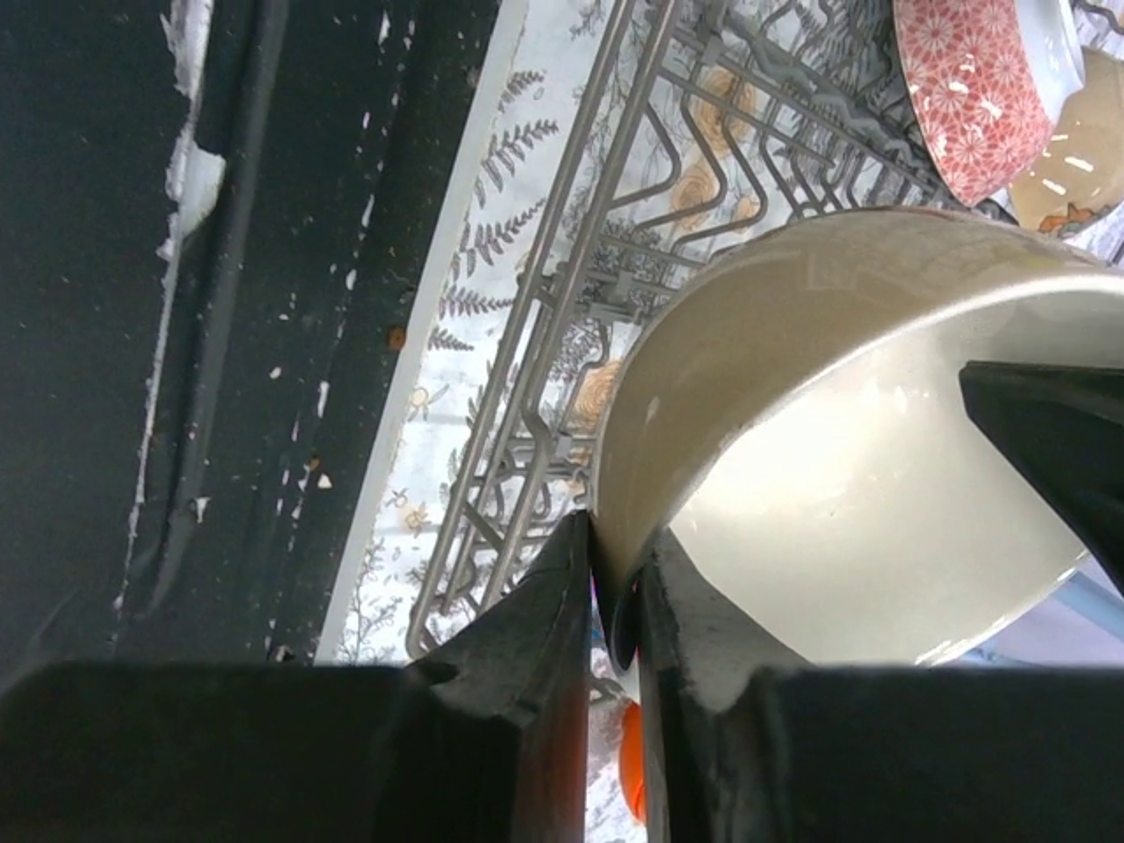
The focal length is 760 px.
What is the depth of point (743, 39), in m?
0.33
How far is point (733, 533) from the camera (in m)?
0.19
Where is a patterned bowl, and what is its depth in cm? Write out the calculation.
Location: (993, 53)
Edges: (913, 107), (1083, 70)
Size in pixels = √((1083 - 913)² + (107 - 70)²) = 174 px
True size ≈ 7.7 cm
Distance from the camera = focal length × true size / size in pixels = 760 × 7.7 / 174 = 33.6 cm
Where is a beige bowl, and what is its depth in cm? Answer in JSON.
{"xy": [791, 443], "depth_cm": 18.7}
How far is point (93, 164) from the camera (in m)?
0.21
